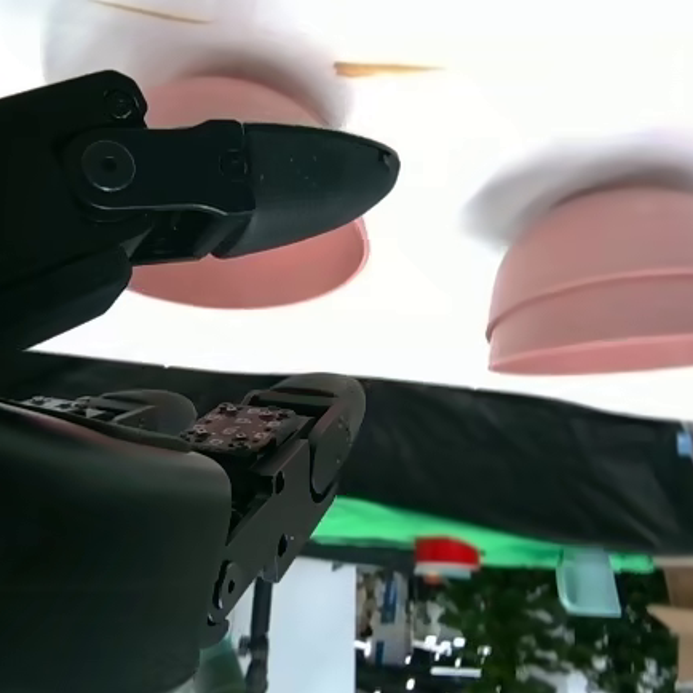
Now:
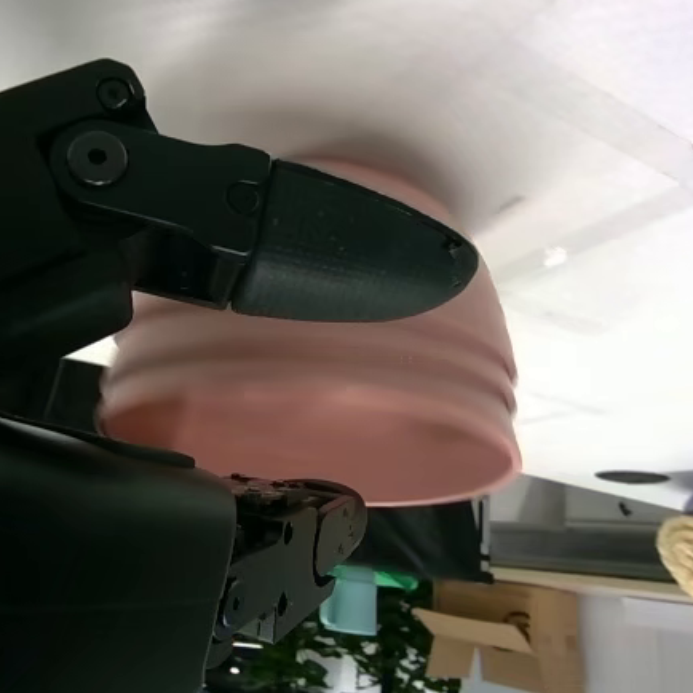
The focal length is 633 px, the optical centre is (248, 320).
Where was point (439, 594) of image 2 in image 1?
[675, 590]
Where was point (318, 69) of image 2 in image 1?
[579, 148]
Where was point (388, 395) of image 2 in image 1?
[673, 332]
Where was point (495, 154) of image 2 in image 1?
out of view
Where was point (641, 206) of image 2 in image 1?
out of view
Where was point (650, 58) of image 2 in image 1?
out of view
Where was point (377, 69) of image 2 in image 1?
[619, 141]
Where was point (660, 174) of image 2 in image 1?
out of view
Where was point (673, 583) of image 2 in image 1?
out of view
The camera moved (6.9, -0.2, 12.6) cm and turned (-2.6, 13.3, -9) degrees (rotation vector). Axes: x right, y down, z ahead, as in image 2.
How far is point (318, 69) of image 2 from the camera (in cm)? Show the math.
Same point in image 1: (579, 148)
Lens distortion: small
With the camera's turn undone = (579, 148) rotated by (2.6, -13.3, 9) degrees = (435, 173)
Disparity in x = 435 − 318 = 117 px
Pixels from centre = 435 − 248 = 187 px
Depth = (focal length × move right − pixels from centre × move ahead) / disparity = (633 × 6.9 − 187 × 12.6) / 117 = (4367.7 − 2356.2) / 117 = 2011.5 / 117 = 17.2 cm
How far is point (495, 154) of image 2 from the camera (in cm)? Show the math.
Same point in image 1: out of view, so can't triangulate
Depth ≈ 18.8 cm
